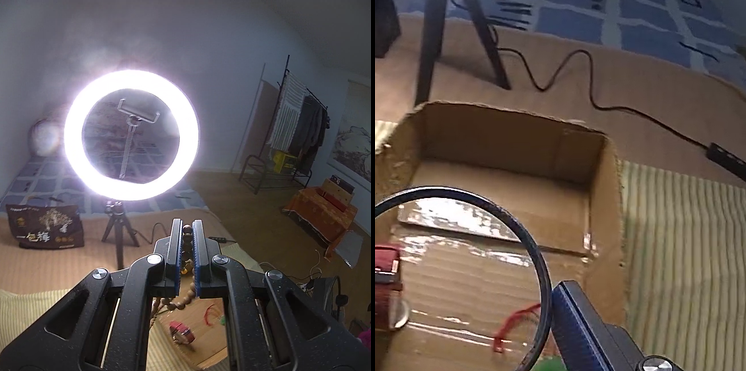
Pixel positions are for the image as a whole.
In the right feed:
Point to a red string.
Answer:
(498, 344)

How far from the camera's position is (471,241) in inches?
12.02

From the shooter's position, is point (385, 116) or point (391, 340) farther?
point (385, 116)

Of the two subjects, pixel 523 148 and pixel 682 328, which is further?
pixel 523 148

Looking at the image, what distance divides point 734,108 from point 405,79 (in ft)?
1.473

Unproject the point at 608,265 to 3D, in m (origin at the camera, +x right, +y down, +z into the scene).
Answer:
(0.034, 0.053, 0.269)

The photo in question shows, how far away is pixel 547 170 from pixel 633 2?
593mm

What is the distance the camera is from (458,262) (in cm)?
29.1

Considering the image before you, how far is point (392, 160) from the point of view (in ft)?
0.965

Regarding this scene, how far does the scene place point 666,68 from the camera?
22.54 inches

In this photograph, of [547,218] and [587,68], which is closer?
[547,218]

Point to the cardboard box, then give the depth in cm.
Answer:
[607,205], 30.5 cm

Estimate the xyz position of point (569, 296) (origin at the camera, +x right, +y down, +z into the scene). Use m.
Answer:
(0.003, 0.030, 0.107)

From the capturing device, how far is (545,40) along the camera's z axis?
56.4 centimetres

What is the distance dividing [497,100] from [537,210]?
17.2cm

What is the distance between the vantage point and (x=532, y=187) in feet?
1.161

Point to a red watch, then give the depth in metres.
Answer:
(377,290), 0.208 metres

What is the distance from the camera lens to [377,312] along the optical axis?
0.206m

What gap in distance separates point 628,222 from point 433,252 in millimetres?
168

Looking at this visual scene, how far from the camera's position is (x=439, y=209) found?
318mm
